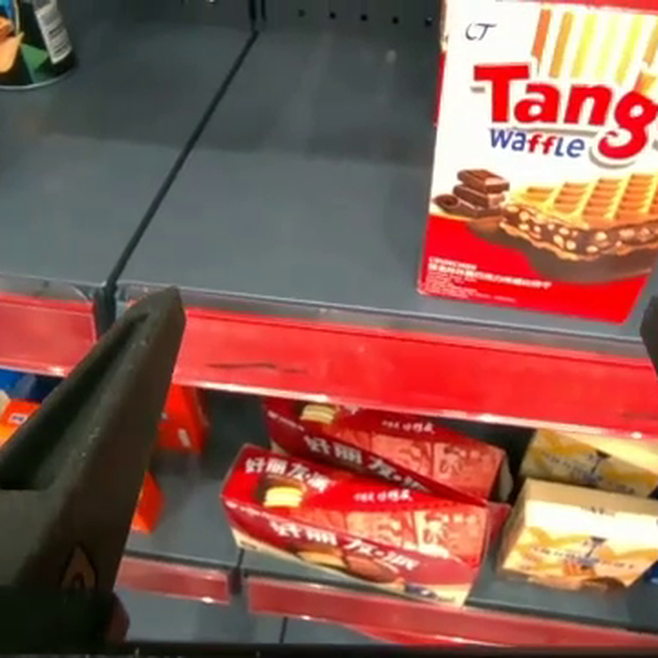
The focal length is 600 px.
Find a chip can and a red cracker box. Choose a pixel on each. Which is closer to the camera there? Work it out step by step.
Chip can: at (10, 30), depth: about 38.1 cm
Red cracker box: at (397, 538), depth: about 54.6 cm
Compare the depths: 38.1 < 54.6
Answer: chip can
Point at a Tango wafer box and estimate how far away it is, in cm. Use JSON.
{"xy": [594, 84], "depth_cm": 20.2}
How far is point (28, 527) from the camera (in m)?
0.070
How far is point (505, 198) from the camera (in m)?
0.242
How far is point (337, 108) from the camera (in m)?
0.406
